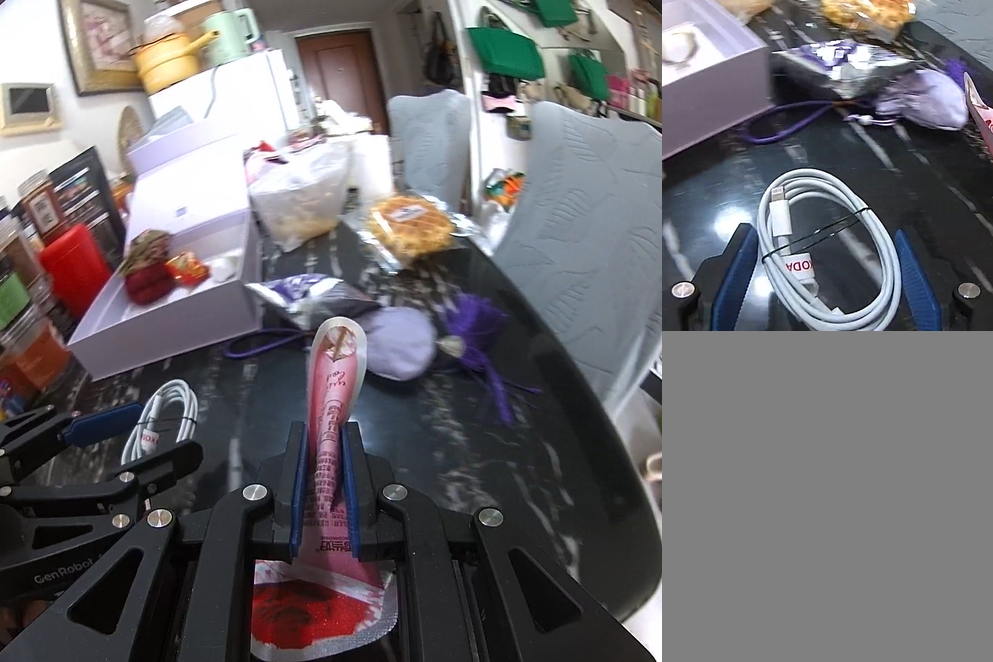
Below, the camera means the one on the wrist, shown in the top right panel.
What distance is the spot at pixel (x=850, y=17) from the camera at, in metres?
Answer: About 0.325 m from the camera.
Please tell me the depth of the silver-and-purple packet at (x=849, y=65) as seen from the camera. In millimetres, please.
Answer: Roughly 229 mm from the viewpoint.
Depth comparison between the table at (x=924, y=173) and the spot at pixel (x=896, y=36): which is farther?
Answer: The farther one is the spot at pixel (x=896, y=36).
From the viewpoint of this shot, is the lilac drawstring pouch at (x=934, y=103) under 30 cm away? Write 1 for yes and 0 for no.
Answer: 1
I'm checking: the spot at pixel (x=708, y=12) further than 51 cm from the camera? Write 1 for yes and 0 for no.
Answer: 0
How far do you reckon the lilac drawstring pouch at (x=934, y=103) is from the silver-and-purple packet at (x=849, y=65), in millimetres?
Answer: About 72 mm.
